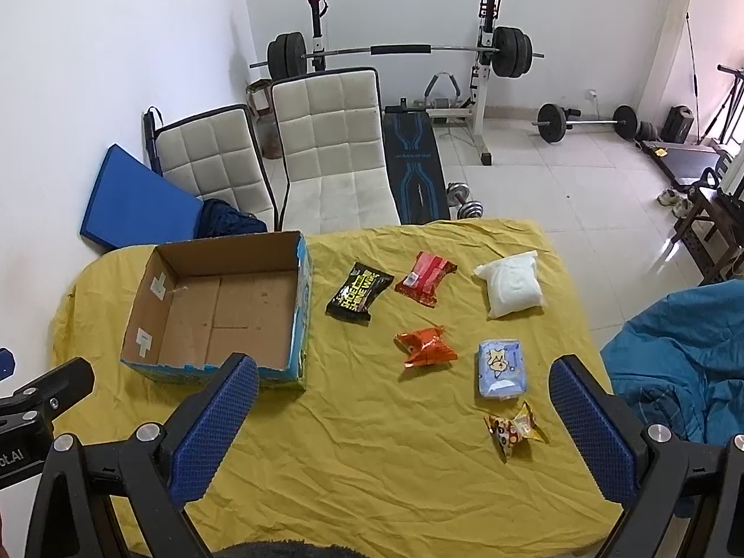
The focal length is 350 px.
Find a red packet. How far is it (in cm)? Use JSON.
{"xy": [425, 277], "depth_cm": 66.0}
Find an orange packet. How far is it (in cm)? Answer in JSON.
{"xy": [425, 347], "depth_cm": 54.7}
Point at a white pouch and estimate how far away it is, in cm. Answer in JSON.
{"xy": [511, 287], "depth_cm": 61.0}
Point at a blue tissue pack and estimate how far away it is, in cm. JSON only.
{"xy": [500, 370], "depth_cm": 53.0}
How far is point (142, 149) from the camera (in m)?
0.929
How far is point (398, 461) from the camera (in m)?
0.471
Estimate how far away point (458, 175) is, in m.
2.050
